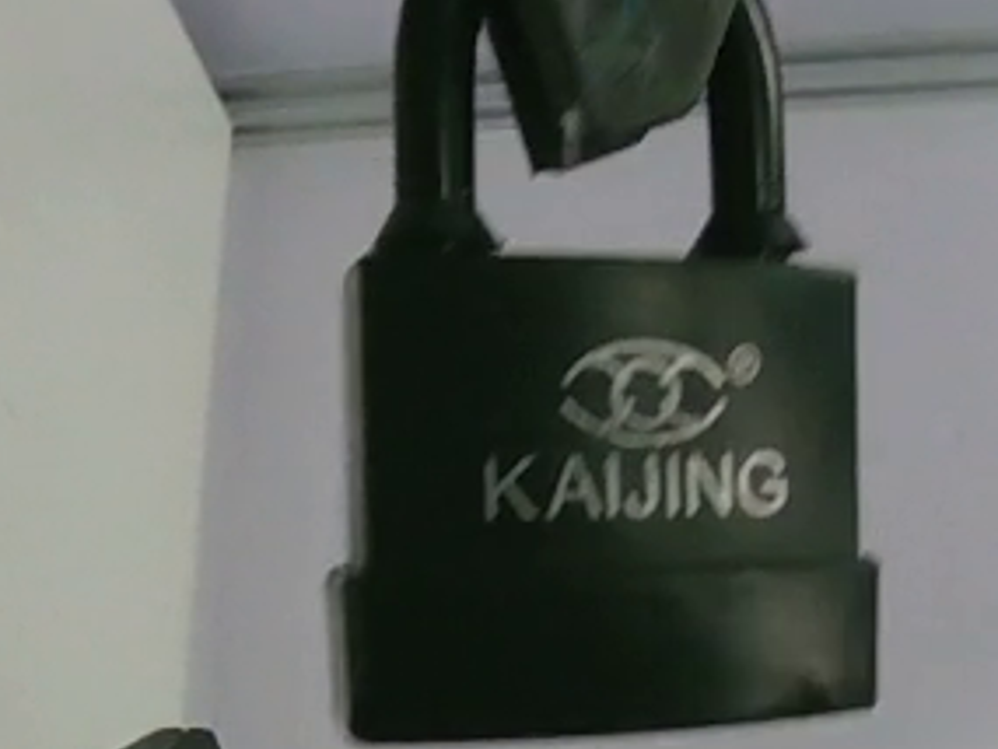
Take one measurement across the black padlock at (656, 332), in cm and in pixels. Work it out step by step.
Physical size ≈ 5.1 cm
Opposite edges: (351, 332), (852, 332)
Size in the image = 852 - 351 = 501 px
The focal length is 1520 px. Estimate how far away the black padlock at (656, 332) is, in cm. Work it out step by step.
Depth = focal length × physical size / size in the image = 1520 × 5.1 / 501 = 15.5 cm
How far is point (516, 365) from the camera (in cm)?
14.4
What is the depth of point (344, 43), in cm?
86.6
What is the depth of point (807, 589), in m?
0.15
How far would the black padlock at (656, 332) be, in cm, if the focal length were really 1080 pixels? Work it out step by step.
Depth = focal length × physical size / size in the image = 1080 × 5.1 / 501 = 11.0 cm
